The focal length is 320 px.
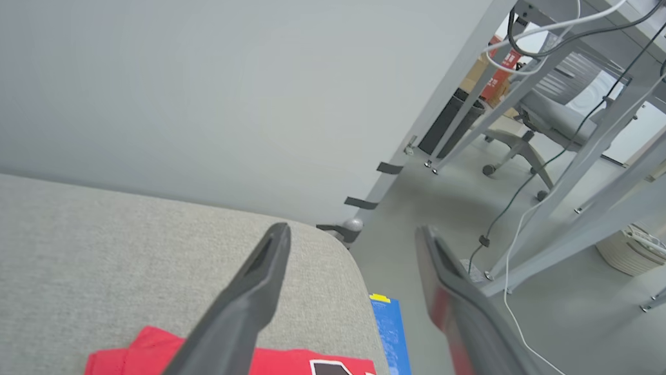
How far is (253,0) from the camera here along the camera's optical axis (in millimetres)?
371

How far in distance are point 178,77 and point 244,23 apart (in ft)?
0.363

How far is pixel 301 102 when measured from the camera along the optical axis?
18.03 inches

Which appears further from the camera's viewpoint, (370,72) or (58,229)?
(370,72)

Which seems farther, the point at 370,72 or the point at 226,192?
the point at 226,192

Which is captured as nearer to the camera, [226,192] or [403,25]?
[403,25]

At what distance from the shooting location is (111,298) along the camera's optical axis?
0.255 m

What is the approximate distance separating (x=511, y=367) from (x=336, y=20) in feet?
1.354

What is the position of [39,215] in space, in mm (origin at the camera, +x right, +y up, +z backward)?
(-271, -26, -287)

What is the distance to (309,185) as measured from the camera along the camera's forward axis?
557 mm

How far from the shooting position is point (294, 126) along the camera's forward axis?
481mm

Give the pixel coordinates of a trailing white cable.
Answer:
(554, 367)

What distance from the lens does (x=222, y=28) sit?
38.6cm

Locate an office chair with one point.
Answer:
[541,121]

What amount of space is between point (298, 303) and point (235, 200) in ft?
0.916

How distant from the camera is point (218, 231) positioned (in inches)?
14.33

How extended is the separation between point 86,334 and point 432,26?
48.9 cm

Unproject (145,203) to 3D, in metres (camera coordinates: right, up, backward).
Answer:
(-0.208, -0.018, -0.352)

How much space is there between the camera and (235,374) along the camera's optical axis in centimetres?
6.5

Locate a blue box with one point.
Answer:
(394, 346)
